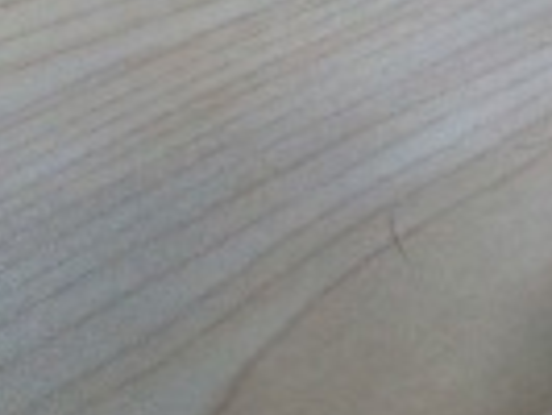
Need depth of point x=163, y=255 from the camera. [millimeters] about 108 millimetres
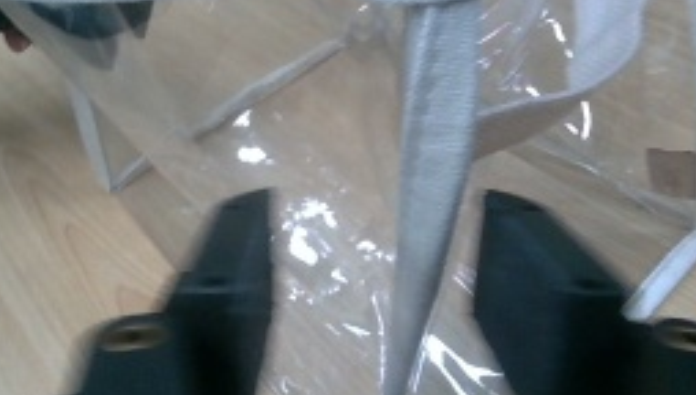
Need depth of point x=36, y=163 from the camera. [millimeters] about 359 millimetres
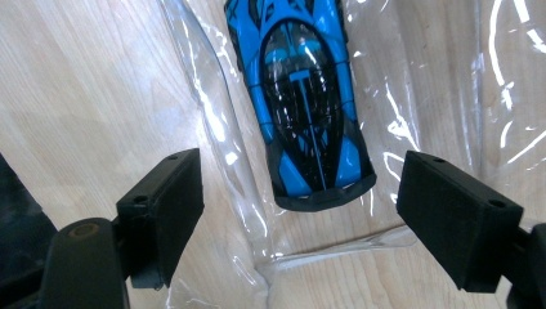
Need depth of point x=533, y=192 from the camera. [millimeters] about 234 millimetres
